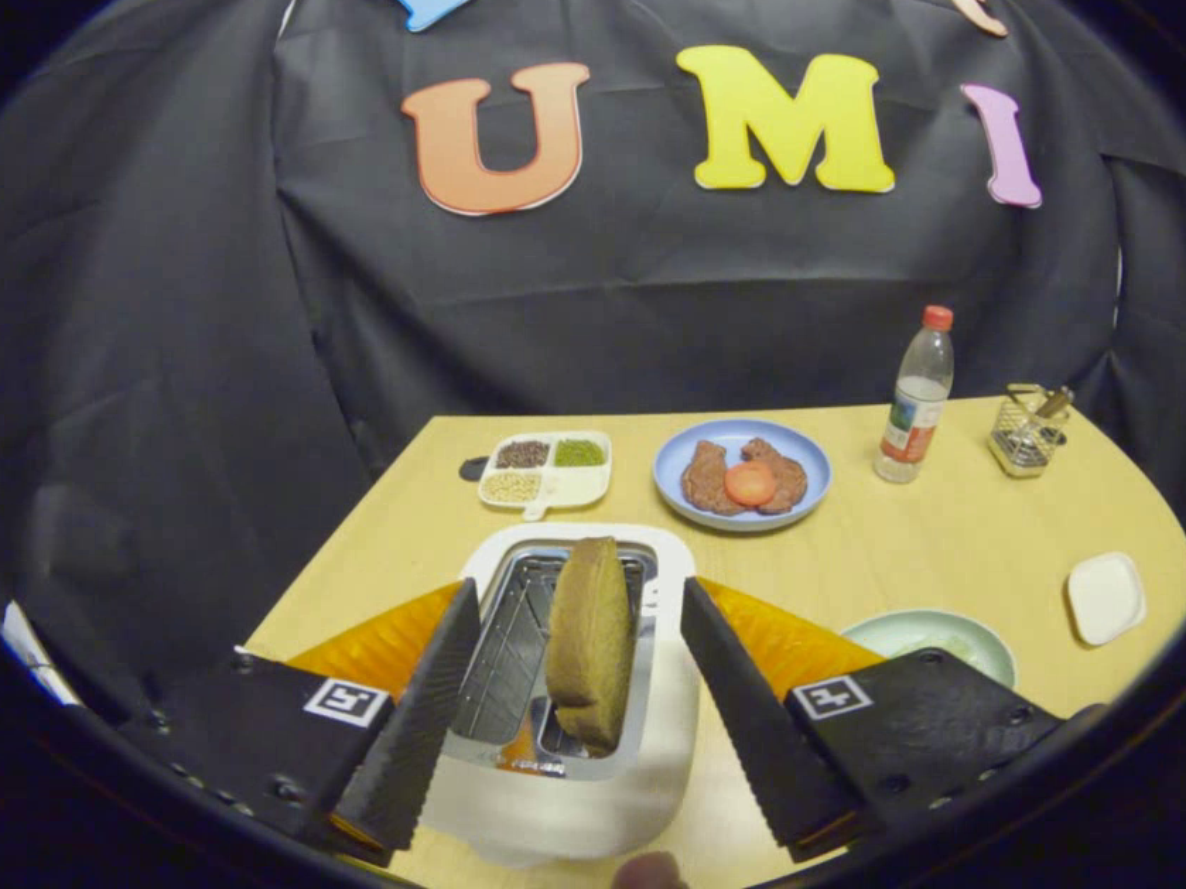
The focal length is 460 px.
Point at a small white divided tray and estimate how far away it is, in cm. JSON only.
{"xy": [573, 484], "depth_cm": 54.0}
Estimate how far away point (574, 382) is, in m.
0.807
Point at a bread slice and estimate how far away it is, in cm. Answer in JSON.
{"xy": [573, 660], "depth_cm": 10.5}
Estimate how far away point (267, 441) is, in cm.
69.0
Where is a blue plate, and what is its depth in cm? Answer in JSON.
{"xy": [730, 431], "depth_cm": 58.8}
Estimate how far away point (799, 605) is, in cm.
32.3
